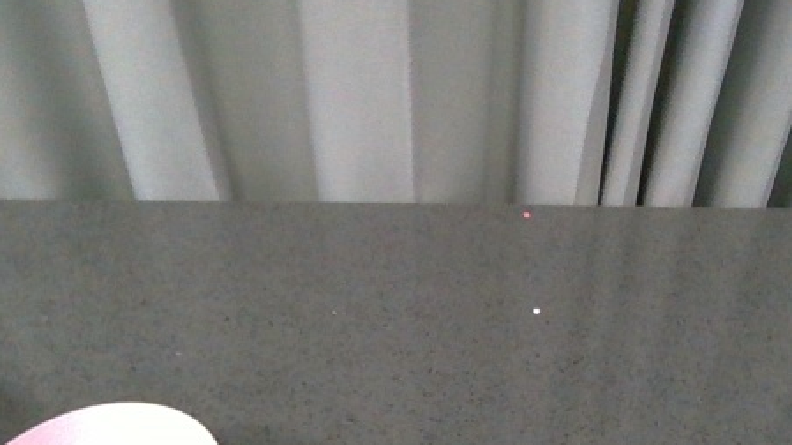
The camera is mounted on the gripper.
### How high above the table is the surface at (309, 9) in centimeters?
17.2

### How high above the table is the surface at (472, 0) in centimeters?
18.0

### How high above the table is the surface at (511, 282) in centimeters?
0.0

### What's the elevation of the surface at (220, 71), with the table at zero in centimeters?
11.7

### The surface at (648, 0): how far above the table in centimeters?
18.6

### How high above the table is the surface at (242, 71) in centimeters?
11.7

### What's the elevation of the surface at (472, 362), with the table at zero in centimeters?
0.0

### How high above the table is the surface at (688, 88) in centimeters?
11.9

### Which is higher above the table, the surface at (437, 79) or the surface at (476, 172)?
surface at (437, 79)

